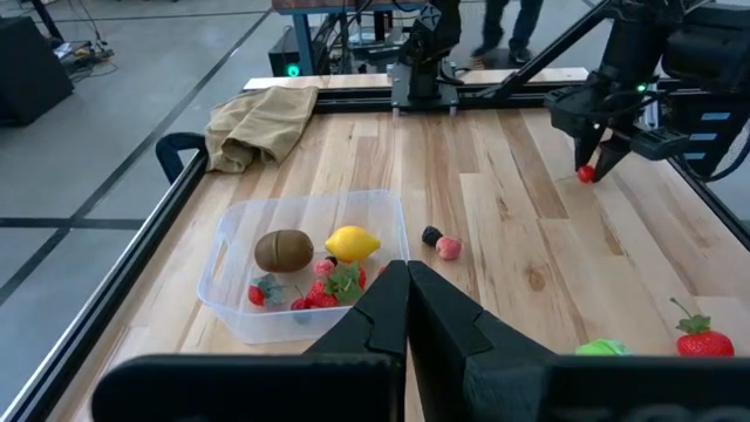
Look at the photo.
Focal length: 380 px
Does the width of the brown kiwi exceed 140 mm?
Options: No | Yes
No
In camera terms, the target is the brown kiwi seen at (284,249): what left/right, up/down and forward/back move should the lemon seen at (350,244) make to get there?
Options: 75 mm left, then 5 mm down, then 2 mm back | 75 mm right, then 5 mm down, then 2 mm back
75 mm left, then 5 mm down, then 2 mm back
